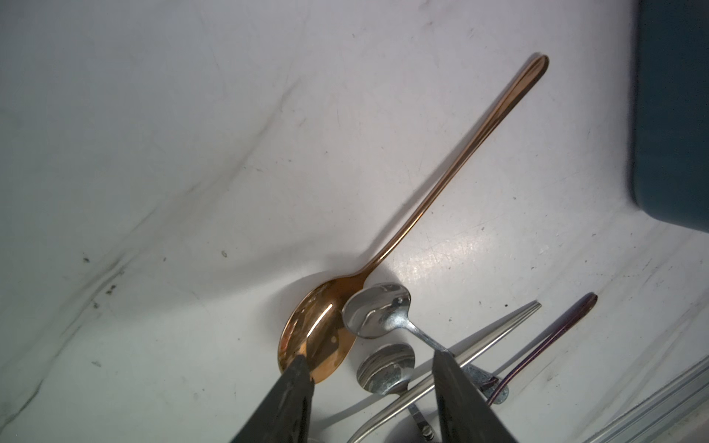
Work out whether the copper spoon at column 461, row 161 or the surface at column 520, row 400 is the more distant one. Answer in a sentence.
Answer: Looking at the copper spoon at column 461, row 161 and the surface at column 520, row 400, the one further back is the surface at column 520, row 400.
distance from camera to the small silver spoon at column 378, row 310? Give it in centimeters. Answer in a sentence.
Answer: The small silver spoon at column 378, row 310 sits 14cm from the camera.
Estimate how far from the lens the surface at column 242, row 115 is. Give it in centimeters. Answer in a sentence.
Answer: The depth of the surface at column 242, row 115 is 11cm.
